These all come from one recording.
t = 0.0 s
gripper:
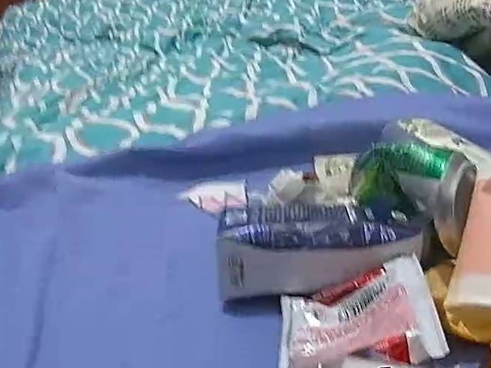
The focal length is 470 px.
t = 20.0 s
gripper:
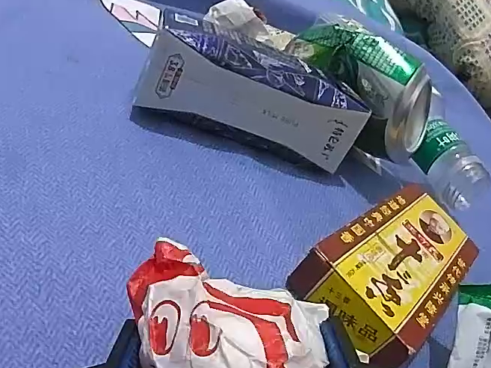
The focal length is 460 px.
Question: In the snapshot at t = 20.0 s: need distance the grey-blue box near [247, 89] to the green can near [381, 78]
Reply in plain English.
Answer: I get 3.2 inches.

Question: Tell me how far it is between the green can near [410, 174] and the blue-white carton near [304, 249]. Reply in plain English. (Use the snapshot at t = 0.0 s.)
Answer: About 3.1 inches, straight-line.

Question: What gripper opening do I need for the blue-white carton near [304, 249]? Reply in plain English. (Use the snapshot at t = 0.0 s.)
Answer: About 2.0 inches across.

